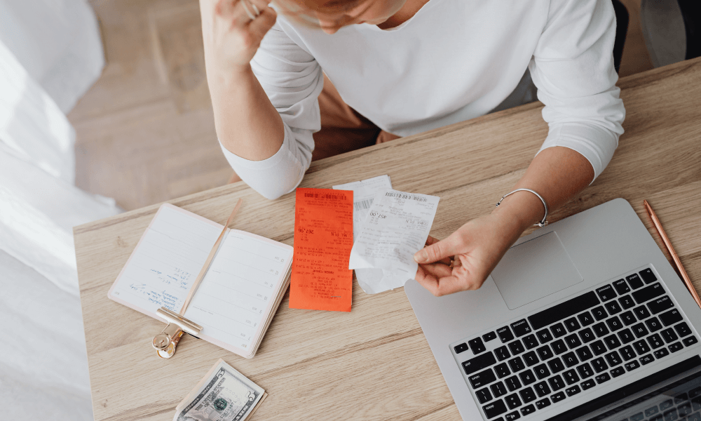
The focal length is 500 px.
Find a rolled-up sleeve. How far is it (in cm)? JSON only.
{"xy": [294, 112], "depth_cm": 66.2}
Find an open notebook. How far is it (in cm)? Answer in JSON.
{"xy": [222, 286], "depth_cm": 59.2}
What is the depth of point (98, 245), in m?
0.615
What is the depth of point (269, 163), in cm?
58.3
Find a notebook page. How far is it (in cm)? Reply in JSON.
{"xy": [240, 290], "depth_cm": 58.9}
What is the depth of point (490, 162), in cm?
65.2
